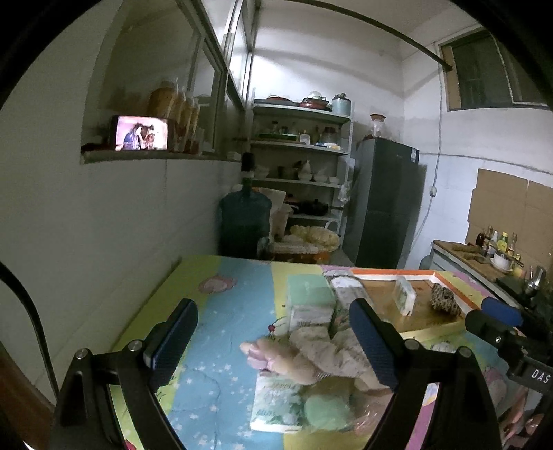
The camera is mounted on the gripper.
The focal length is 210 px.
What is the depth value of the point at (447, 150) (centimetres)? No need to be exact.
Maybe 142 centimetres.
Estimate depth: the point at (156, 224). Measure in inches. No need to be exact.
It's 16 inches away.
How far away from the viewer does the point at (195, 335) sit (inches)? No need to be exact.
That's 11 inches.
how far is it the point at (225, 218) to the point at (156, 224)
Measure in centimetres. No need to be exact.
About 65 centimetres, straight-line.
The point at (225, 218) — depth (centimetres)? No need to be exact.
The camera is 104 centimetres from the point at (225, 218).
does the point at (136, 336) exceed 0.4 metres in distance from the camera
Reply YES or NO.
NO
